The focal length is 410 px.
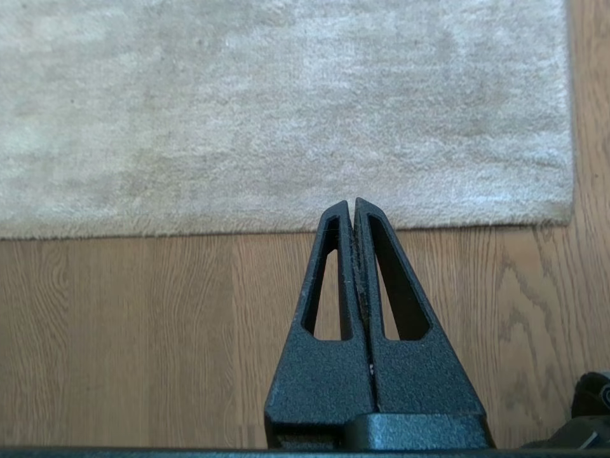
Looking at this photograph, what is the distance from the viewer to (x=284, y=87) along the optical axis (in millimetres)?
615

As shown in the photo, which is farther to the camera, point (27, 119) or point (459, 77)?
point (27, 119)

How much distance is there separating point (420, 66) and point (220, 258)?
1.327ft

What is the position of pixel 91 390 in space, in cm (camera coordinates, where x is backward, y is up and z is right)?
(-62.7, -24.4, -32.2)

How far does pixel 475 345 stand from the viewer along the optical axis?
22.50 inches

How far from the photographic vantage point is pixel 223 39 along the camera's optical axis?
2.067ft

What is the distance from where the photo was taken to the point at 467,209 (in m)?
0.567

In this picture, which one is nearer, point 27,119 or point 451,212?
point 451,212

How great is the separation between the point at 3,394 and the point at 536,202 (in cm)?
84.0

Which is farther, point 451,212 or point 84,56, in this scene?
point 84,56

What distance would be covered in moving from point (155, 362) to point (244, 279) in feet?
0.602

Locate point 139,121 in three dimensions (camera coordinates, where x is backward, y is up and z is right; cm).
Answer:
(-63.9, 16.4, -25.2)

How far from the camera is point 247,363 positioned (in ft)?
1.977

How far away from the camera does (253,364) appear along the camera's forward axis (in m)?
0.602

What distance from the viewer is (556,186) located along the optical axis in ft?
1.822

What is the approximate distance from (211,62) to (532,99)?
0.471 metres

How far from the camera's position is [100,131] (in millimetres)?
646

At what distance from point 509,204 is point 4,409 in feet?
2.663

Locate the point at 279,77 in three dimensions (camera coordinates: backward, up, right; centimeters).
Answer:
(-61.6, 22.3, -3.7)

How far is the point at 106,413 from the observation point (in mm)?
622

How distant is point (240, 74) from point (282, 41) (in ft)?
0.258
